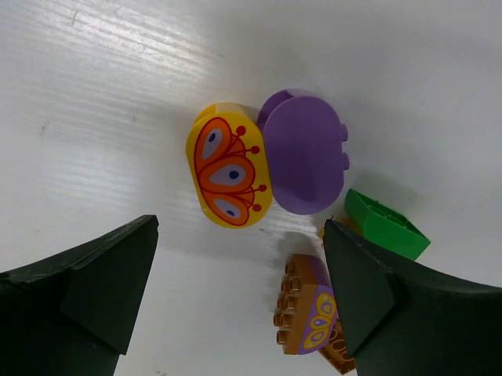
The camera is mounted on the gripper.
- If a detector's box for the green brick at (386, 223) landed squarely on the round purple brick at (305, 153), is the box displaced to the left or right of where it belongs?
1: right 2: left
- 2
- Suppose a coordinate system puts the green brick at (386, 223) at a lower x than the round purple brick at (305, 153). Toward which image side, left or right, does x increase?
1: right 2: left
- 2
